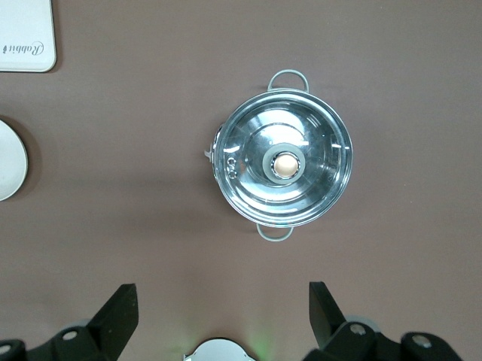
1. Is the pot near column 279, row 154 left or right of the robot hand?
right
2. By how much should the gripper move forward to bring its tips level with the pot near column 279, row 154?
about 30.6 cm
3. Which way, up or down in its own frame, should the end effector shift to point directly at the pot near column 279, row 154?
up
